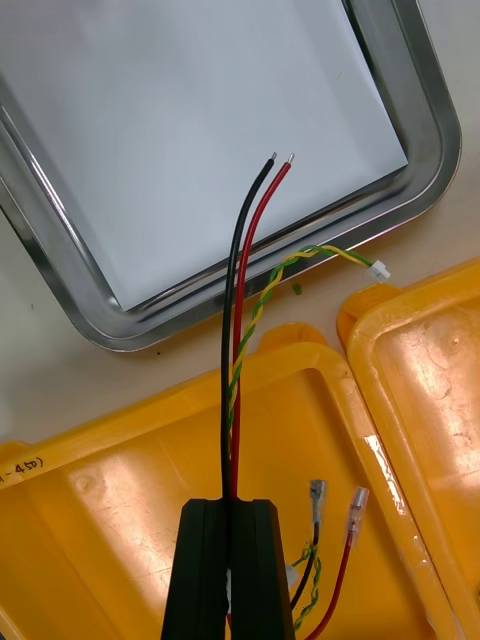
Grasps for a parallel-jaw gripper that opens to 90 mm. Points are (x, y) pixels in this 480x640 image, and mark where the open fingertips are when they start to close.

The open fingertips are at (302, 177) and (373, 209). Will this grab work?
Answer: No

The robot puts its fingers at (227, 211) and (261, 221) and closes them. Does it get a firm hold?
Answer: Yes

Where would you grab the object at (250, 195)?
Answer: [[205, 195], [288, 217]]

